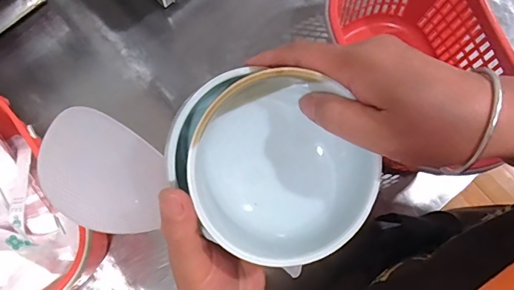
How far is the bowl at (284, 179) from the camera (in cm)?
26.2
